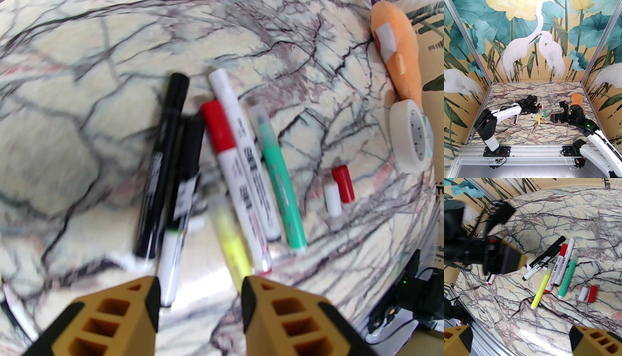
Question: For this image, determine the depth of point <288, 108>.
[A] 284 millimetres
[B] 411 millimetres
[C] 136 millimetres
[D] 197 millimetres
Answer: D

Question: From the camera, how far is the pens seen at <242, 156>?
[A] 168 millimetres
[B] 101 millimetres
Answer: A

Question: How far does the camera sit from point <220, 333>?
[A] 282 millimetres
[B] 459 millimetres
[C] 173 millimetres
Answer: C

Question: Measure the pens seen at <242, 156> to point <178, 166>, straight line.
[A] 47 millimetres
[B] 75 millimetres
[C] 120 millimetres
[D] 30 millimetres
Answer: A

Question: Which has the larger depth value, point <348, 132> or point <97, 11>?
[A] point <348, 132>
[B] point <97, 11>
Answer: A

